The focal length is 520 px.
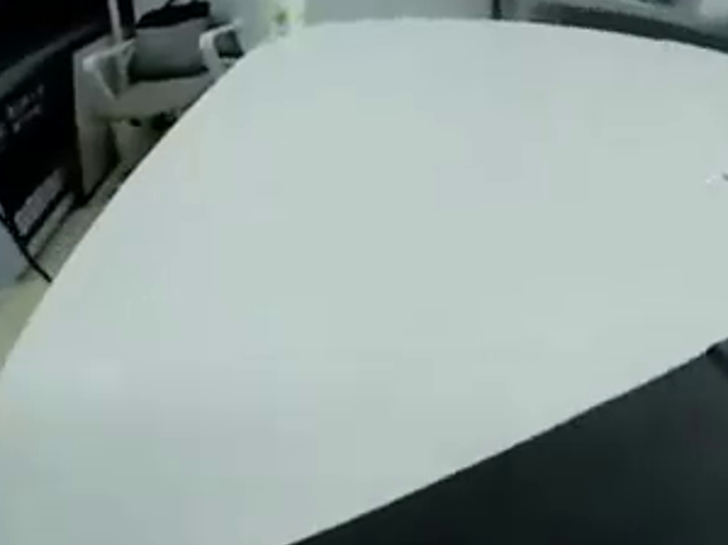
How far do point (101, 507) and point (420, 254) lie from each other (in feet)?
0.653

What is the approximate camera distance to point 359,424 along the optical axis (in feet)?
0.637

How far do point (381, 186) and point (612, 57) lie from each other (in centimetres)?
52.8

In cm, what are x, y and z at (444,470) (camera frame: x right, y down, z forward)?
(2.8, 7.1, 17.4)

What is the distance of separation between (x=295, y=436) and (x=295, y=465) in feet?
0.043

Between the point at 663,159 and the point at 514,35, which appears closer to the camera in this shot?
the point at 663,159

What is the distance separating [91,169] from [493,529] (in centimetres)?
235.7

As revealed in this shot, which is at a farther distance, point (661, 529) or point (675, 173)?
point (675, 173)

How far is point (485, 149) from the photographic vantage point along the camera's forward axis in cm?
37.8

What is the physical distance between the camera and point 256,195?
0.344m

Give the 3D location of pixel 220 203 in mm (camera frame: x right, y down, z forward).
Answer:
(-98, -49, 342)

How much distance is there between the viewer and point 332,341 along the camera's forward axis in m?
0.231

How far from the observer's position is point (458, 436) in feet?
0.607

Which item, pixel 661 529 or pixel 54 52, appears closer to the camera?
pixel 661 529

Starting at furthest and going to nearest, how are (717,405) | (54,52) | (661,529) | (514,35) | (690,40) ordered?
1. (690,40)
2. (54,52)
3. (514,35)
4. (717,405)
5. (661,529)

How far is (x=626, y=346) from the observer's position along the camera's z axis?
21.3 centimetres

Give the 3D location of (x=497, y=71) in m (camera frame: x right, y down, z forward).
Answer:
(0.144, -0.236, 0.551)

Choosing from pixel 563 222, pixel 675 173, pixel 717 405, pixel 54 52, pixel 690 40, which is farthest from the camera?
pixel 690 40

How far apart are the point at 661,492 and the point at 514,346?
9.0 centimetres

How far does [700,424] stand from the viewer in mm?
173

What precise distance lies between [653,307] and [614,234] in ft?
0.215

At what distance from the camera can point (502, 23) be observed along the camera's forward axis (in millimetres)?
803

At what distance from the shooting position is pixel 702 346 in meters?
0.208
